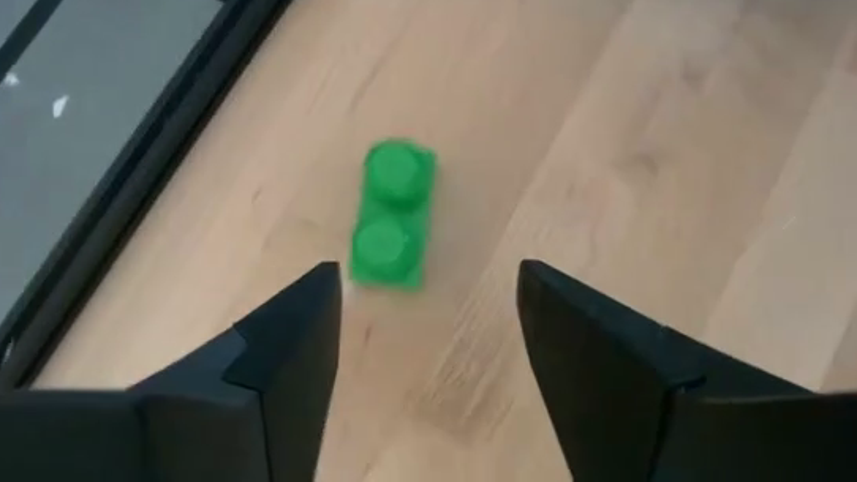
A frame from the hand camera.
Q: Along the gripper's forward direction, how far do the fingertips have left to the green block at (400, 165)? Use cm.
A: 10.3 cm.
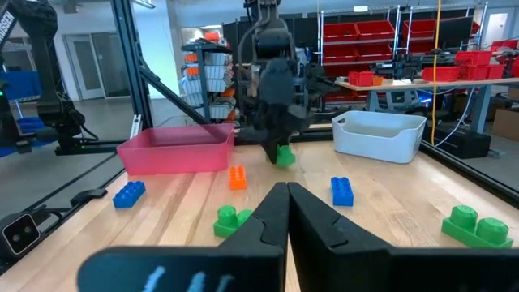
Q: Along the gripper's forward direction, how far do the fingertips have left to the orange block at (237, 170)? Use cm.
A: 38.8 cm.
